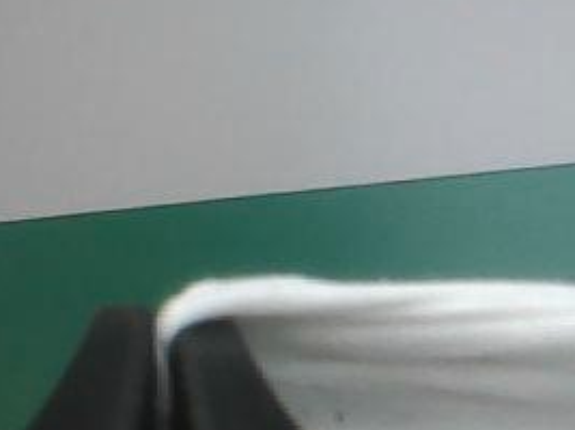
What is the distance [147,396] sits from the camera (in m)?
0.10

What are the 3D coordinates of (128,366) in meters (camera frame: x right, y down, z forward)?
(-0.015, 0.014, 0.101)

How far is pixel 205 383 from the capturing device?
3.89 inches

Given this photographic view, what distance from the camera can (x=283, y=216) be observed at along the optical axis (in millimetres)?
771

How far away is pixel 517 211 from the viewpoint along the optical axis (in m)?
0.75

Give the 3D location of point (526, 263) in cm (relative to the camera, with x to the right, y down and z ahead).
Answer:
(15.1, 2.9, 71.8)

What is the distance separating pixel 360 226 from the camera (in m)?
0.76

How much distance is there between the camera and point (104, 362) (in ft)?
0.33

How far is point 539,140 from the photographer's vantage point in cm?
81.7

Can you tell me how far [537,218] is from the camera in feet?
2.43

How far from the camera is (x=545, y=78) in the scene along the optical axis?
0.86 meters

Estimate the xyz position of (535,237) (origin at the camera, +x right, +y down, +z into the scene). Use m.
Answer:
(0.160, 0.013, 0.730)
